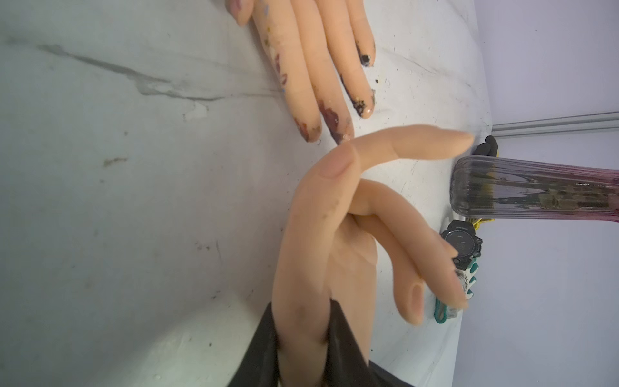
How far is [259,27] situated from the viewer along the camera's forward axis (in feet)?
0.294

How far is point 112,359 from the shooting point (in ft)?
0.263

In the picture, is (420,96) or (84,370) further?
(420,96)

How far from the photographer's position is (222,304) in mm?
108

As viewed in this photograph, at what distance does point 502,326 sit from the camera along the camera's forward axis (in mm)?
541

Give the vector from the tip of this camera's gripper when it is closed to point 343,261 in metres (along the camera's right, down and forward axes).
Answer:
(0.019, -0.018, 0.011)

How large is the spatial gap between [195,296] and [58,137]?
0.241ft

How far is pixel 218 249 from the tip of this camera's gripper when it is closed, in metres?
0.049

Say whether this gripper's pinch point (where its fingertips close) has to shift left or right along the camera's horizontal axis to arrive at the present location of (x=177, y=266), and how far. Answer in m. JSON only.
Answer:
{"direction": "left", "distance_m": 0.054}

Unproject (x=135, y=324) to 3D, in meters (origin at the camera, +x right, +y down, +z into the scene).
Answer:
(-0.066, 0.049, 0.084)

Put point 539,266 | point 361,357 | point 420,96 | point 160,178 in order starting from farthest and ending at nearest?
point 539,266 → point 420,96 → point 160,178 → point 361,357

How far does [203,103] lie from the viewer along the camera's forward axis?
0.095 metres

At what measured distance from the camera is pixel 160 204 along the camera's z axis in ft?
0.285

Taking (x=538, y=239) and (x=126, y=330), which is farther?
(x=538, y=239)

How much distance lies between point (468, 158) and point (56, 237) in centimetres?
48.4

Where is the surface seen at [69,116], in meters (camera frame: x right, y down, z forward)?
(-0.074, -0.022, 0.068)

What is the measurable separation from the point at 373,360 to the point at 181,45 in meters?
0.286

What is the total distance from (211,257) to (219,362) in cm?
5.2

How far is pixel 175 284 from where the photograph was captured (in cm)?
9.3

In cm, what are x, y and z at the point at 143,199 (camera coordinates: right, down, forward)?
(-6.1, 0.3, 8.3)

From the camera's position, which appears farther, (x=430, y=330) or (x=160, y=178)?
(x=430, y=330)

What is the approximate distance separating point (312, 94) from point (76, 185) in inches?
3.54

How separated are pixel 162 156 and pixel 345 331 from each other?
0.301 ft

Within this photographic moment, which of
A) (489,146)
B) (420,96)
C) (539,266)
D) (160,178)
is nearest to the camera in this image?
(160,178)

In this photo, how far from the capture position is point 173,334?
94 millimetres

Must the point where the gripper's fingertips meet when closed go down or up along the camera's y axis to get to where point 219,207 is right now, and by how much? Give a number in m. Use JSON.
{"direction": "up", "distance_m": 0.043}

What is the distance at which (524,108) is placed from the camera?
590 mm
